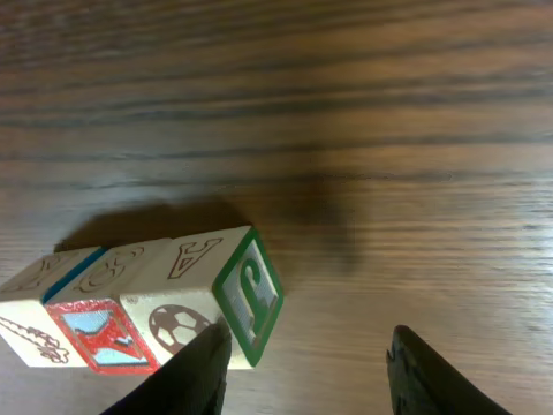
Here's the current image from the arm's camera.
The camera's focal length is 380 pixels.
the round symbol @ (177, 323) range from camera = 9.8 cm
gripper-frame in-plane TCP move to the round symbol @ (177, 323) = left by 3.4 cm, up by 0.3 cm
